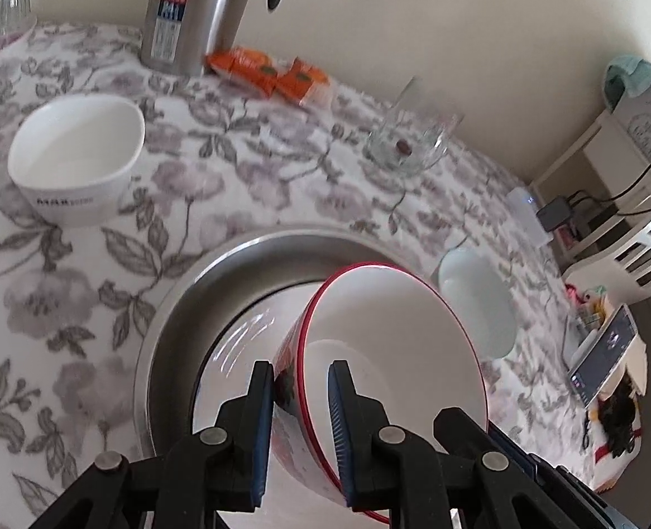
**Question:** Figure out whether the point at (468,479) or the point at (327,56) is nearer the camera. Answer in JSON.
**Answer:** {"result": "point at (468,479)"}

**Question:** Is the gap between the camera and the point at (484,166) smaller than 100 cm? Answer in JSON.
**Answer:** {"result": true}

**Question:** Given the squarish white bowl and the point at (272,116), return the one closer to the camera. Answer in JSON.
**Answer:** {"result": "squarish white bowl"}

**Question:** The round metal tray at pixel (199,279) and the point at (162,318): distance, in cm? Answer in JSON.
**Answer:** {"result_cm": 3.2}

